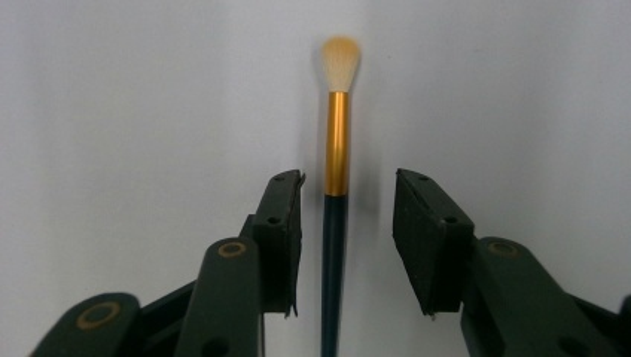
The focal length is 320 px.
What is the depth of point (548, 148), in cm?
11.0
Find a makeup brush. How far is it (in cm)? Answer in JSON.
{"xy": [340, 48], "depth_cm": 10.7}
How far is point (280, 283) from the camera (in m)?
0.074
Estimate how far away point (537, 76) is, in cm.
10.5
